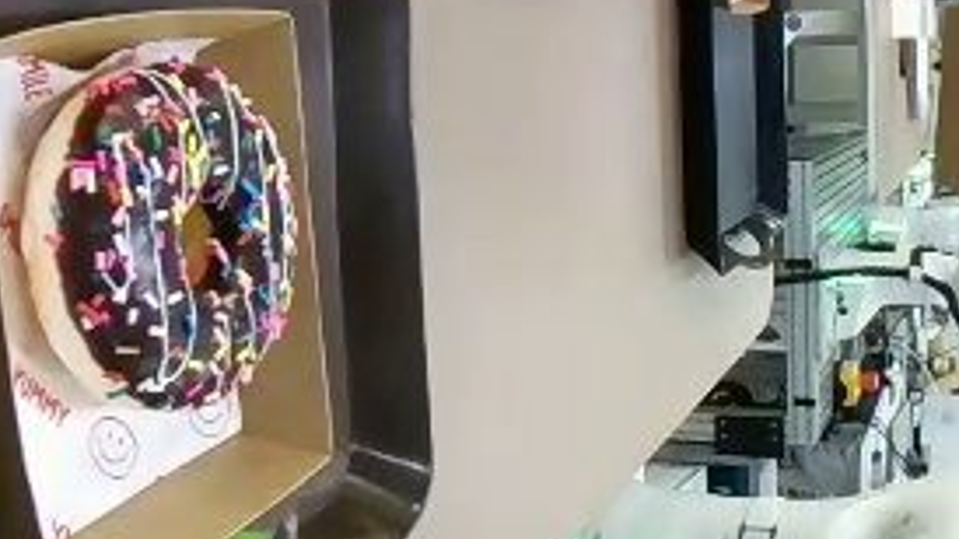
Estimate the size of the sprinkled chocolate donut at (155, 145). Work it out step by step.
Physical size ≈ 8.9 cm
Edges: (159, 64), (159, 407)
Size in the image = 407 - 64 = 343 px
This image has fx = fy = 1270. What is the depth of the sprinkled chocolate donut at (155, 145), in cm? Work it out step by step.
Distance = focal length · physical size / size in the image = 1270 · 8.9 / 343 = 33.0 cm
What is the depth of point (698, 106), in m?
0.94
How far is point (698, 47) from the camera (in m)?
0.93
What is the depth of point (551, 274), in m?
0.68
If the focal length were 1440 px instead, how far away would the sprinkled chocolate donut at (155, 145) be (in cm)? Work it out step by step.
Distance = focal length · physical size / size in the image = 1440 · 8.9 / 343 = 37.4 cm
